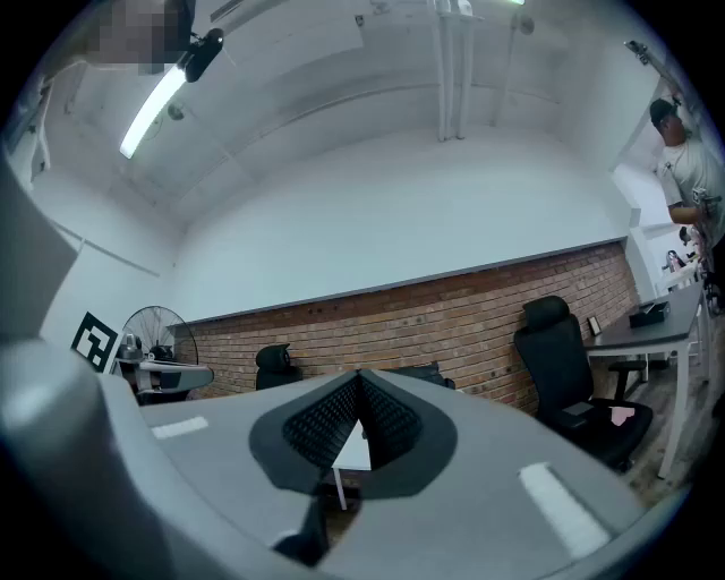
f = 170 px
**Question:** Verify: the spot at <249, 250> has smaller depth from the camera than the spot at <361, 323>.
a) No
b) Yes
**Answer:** a)

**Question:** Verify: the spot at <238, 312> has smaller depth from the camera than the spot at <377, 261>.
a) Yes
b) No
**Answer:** b)

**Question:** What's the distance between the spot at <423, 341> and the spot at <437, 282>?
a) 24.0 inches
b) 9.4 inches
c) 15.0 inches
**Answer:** c)

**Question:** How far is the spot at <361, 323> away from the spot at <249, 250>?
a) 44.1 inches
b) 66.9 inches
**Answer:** a)

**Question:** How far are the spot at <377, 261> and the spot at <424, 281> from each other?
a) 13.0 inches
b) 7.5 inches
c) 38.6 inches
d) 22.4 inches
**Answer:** a)

